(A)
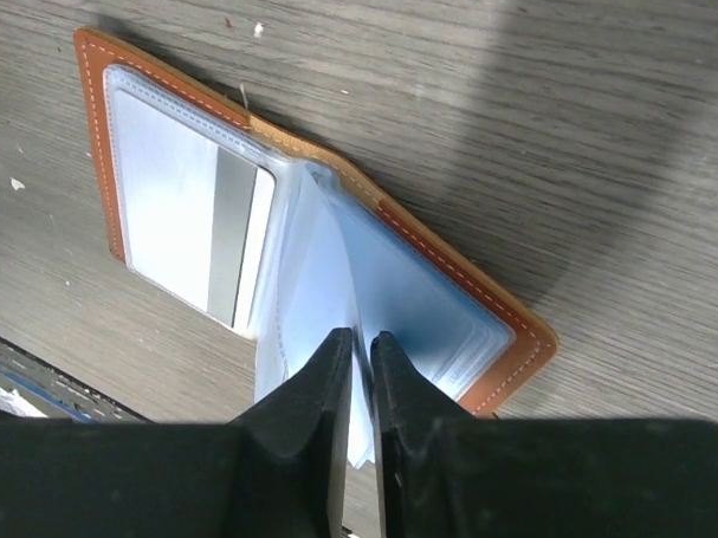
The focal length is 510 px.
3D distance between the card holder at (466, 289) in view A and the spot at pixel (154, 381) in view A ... 0.25 metres
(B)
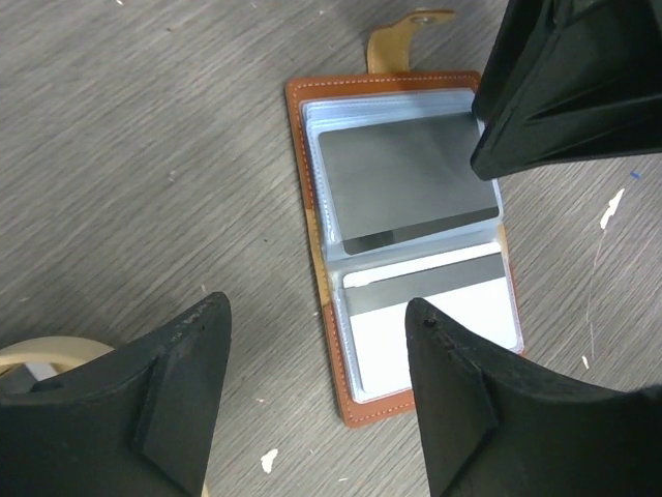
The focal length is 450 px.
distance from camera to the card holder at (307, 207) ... 0.20 metres
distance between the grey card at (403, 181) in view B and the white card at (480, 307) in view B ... 0.07 metres
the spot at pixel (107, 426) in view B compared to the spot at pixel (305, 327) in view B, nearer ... the spot at pixel (107, 426) in view B
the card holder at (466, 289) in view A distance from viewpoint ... 0.13 metres
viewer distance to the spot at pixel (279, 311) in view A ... 0.17 metres
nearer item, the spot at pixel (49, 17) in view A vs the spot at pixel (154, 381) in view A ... the spot at pixel (49, 17) in view A
